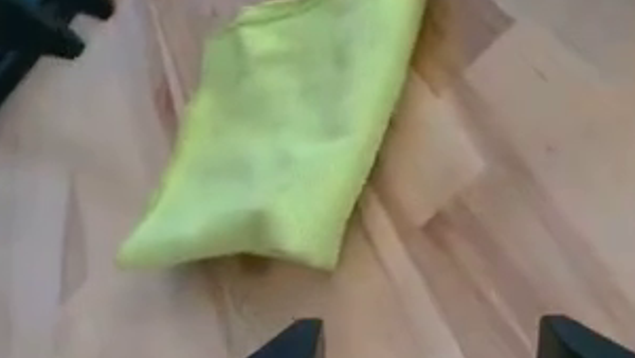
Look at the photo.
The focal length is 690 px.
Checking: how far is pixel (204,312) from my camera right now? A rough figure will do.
33 cm
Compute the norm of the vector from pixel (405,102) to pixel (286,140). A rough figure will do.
6 cm
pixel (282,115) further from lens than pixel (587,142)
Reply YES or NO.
YES
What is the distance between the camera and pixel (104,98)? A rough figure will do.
54 cm
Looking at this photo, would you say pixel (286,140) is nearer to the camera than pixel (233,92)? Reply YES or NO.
YES
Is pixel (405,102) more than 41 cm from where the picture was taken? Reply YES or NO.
NO
